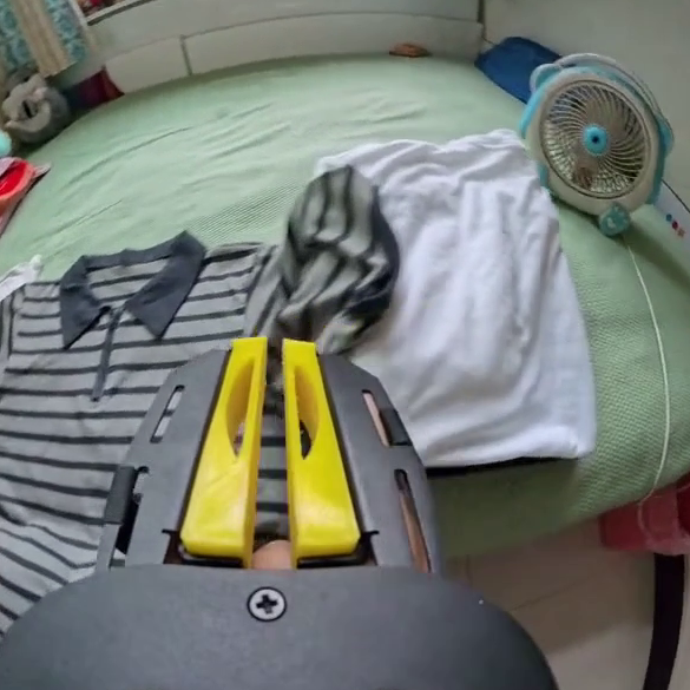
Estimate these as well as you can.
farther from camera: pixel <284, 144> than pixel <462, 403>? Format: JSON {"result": true}
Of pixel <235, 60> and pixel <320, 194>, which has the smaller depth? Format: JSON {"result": "pixel <320, 194>"}
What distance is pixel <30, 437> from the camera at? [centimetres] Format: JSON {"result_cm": 33.1}
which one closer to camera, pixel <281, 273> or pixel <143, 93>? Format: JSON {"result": "pixel <281, 273>"}
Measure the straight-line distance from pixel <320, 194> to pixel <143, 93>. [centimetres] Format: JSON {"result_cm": 141.9}
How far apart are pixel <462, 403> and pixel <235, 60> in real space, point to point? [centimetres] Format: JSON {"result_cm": 165.2}
